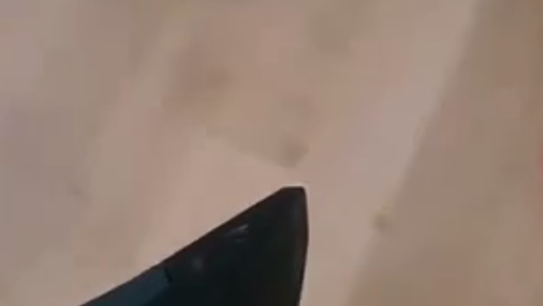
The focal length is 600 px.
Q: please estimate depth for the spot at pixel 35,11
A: 31.8 cm
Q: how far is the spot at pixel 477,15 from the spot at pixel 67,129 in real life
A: 20.1 cm
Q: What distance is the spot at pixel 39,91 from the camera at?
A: 30.8 cm
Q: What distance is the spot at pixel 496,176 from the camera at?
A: 25.9 cm
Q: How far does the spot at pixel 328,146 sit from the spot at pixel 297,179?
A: 2.1 cm
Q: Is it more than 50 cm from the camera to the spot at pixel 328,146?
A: no
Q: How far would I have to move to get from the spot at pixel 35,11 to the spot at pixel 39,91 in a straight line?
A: 4.1 cm
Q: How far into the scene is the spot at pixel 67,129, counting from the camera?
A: 30.2 cm
